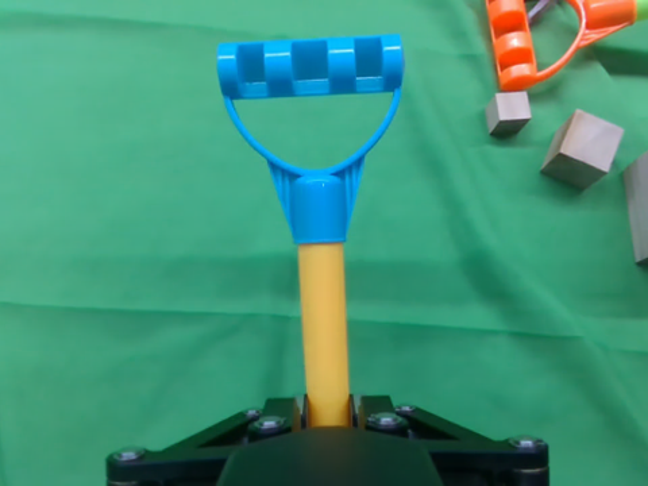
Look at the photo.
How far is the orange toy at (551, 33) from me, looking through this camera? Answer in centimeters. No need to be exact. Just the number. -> 40
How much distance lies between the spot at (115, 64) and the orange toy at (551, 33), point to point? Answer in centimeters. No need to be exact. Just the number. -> 28
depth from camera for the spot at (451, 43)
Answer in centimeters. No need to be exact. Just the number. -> 40
